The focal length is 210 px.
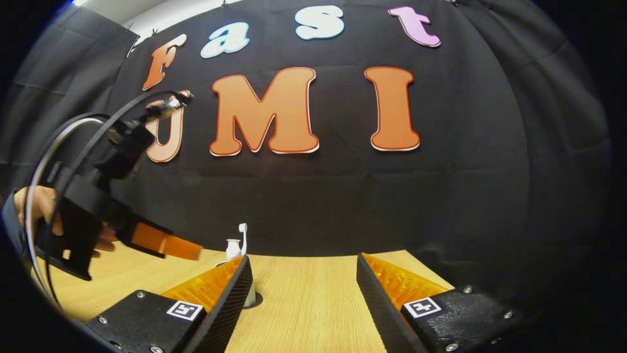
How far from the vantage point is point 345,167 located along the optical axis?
22.25 inches

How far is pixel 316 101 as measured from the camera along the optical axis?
55.3 centimetres

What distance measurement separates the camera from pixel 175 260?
50.0cm

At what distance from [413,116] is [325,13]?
526 millimetres

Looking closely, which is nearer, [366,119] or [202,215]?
[366,119]

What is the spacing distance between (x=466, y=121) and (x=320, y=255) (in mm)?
665

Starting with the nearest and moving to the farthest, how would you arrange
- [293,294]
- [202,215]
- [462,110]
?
[293,294] → [462,110] → [202,215]

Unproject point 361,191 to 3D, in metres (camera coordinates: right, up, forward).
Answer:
(0.135, -0.048, 0.569)

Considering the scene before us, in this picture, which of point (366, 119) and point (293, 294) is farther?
point (366, 119)

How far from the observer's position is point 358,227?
58.3 cm

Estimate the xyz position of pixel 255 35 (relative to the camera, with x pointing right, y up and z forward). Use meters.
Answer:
(-0.203, 0.579, 0.563)

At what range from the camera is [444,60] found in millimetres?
488

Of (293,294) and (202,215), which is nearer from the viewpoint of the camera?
(293,294)

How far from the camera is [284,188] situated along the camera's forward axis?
589 millimetres

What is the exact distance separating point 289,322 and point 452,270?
24.65 inches

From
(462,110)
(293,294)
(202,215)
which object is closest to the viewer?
(293,294)

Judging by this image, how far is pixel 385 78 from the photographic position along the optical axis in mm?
521

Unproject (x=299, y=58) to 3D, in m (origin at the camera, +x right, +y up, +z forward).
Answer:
(-0.037, 0.419, 0.549)

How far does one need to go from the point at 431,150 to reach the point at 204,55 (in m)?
0.88

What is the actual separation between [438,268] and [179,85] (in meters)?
1.23

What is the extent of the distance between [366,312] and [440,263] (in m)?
0.44

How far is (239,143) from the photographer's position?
1.919 feet

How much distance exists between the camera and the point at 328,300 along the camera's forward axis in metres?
0.35
